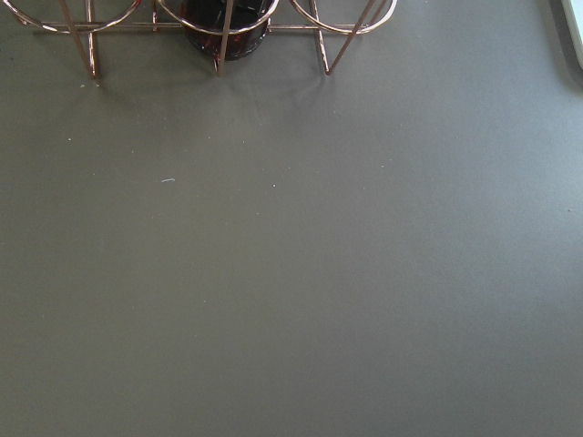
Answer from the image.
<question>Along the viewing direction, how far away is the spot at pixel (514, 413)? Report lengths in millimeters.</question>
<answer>334</answer>
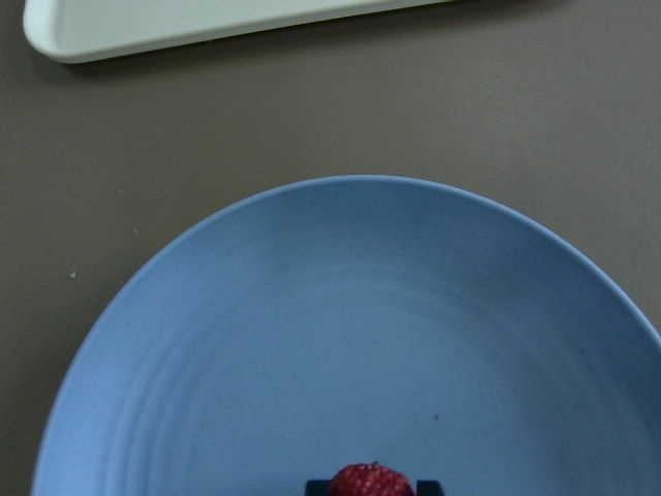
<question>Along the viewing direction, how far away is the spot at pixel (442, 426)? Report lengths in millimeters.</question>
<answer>180</answer>
